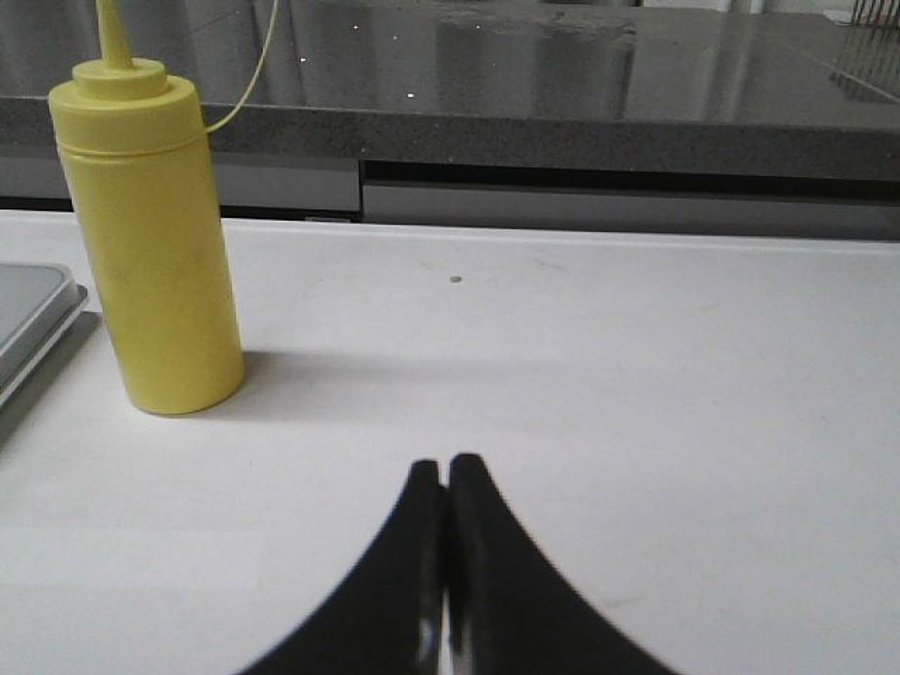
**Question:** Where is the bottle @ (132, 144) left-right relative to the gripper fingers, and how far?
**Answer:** Close to 13.4 centimeters to the left.

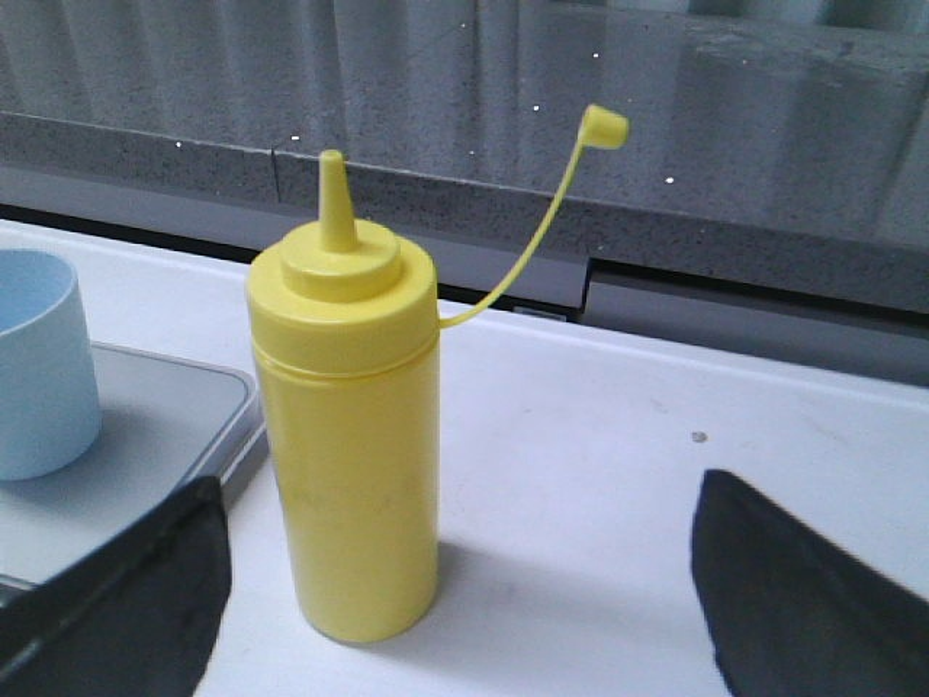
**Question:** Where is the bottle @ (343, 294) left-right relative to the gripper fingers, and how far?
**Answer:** Close to 3.9 centimeters to the left.

